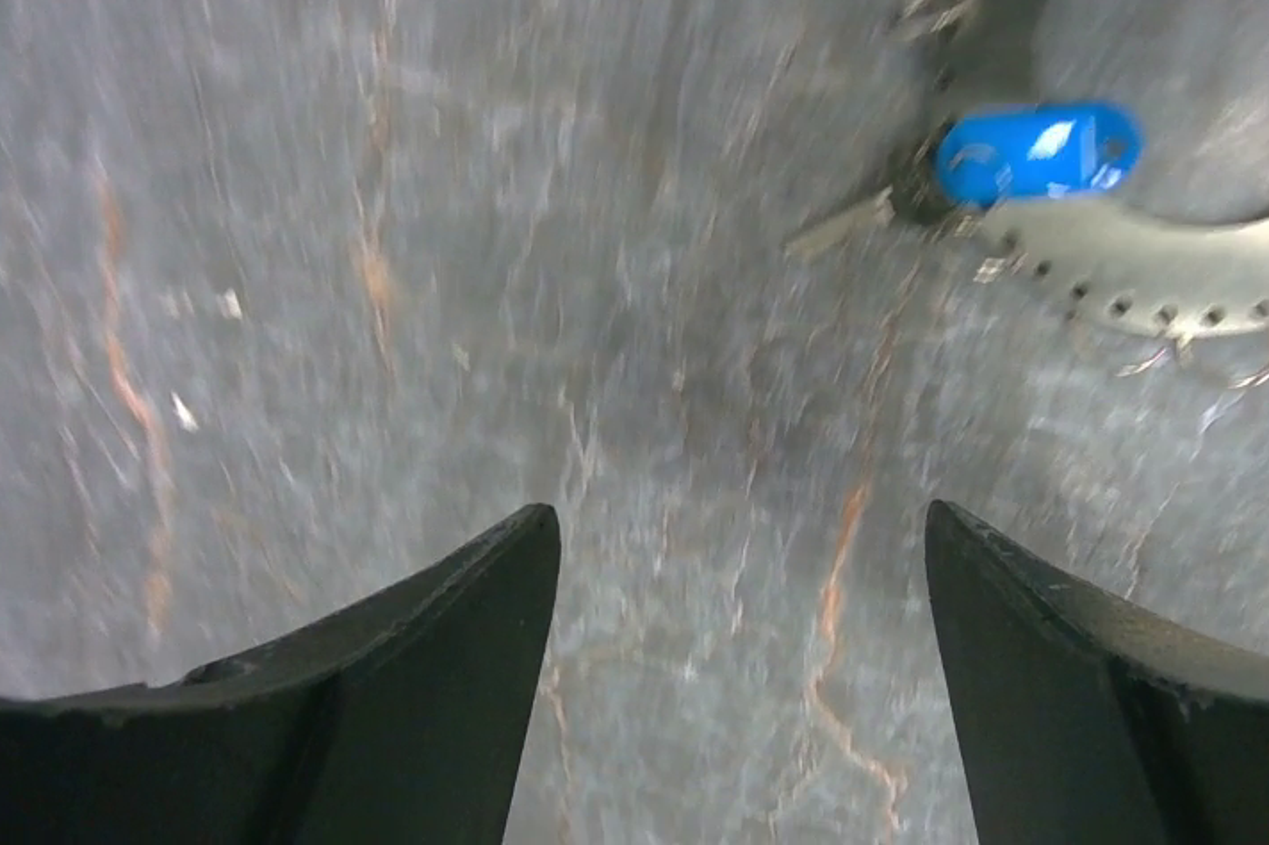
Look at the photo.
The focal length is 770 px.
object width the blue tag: 2.2 cm
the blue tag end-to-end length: 5.1 cm
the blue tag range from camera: 19.1 cm
